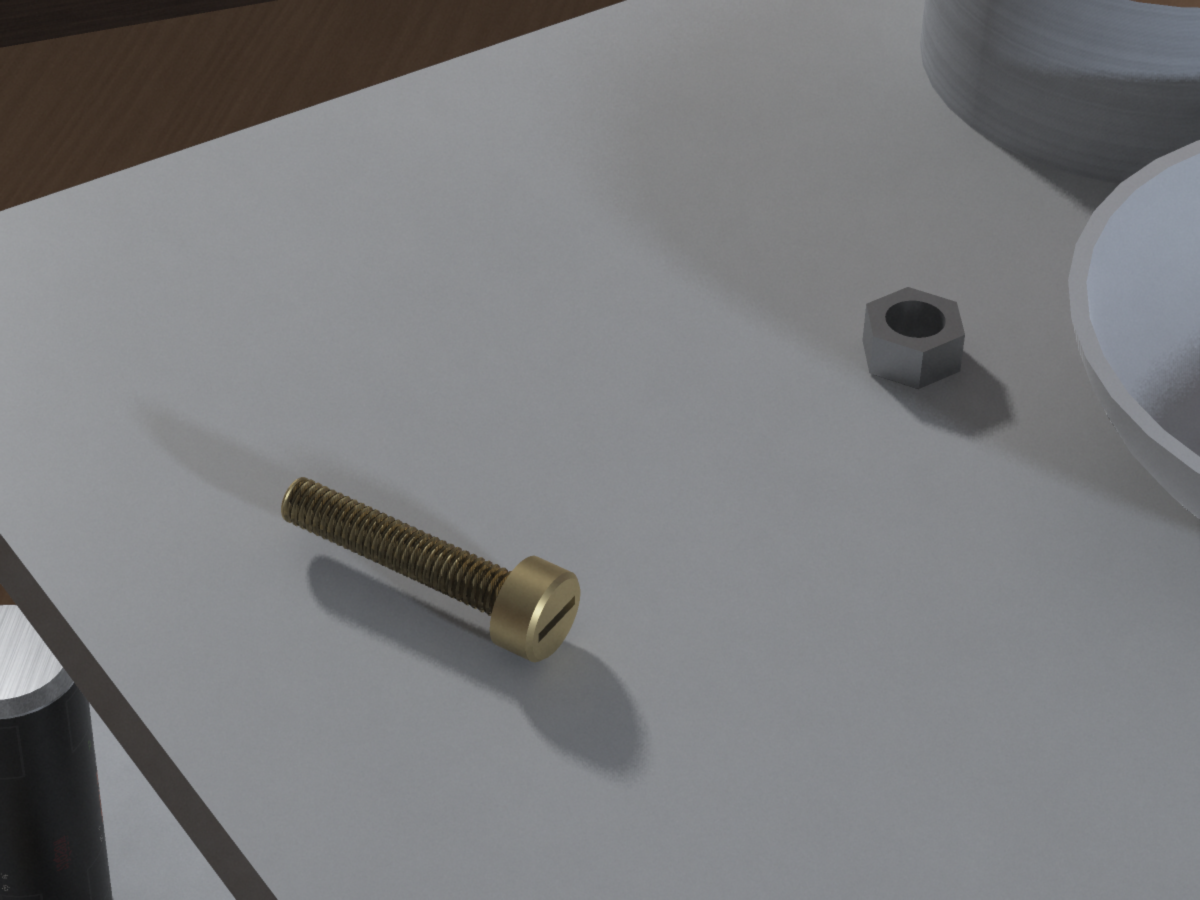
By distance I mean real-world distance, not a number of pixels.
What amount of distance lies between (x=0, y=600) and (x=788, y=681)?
6.833 feet

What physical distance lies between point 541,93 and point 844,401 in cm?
10.7

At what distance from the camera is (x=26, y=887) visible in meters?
1.03

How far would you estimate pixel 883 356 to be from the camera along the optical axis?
0.52 meters

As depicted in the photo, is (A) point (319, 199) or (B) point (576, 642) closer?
(B) point (576, 642)

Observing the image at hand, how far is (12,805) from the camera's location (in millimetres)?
1004

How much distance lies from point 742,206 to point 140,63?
2604mm

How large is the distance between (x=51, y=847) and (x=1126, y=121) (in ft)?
1.89

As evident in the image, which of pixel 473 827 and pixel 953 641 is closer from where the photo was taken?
pixel 473 827

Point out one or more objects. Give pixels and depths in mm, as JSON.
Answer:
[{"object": "nut", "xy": [913, 337], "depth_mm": 532}]

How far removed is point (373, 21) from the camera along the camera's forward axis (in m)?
3.16

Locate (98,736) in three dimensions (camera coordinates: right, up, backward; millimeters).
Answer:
(-192, -110, -1150)

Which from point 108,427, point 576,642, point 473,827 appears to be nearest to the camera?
point 473,827

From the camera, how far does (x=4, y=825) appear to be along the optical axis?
1010mm

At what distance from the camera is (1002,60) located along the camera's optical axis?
0.57m

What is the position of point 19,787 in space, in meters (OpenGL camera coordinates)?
(-0.193, -0.112, -0.999)

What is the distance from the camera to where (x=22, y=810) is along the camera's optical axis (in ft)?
3.30

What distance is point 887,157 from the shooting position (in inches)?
22.63
